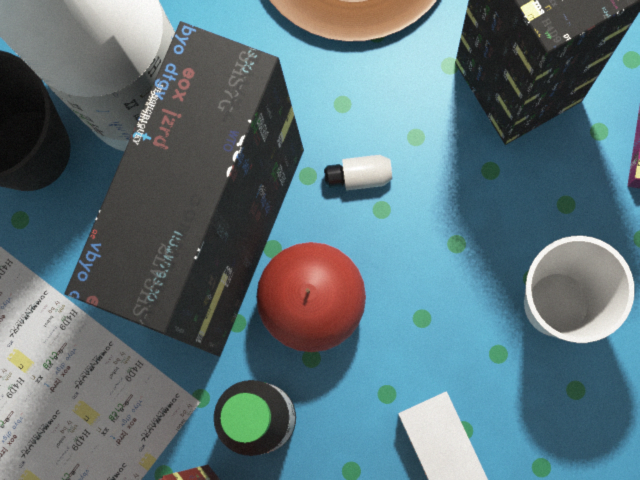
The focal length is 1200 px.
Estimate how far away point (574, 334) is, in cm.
79.8
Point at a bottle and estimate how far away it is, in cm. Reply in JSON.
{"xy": [254, 418], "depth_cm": 73.8}
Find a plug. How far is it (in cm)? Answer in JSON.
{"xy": [359, 172], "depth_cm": 84.9}
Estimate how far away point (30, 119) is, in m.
0.89
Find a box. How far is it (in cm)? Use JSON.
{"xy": [194, 192], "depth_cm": 64.3}
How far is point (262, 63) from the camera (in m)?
0.65
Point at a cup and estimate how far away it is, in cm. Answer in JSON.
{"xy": [578, 290], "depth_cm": 84.8}
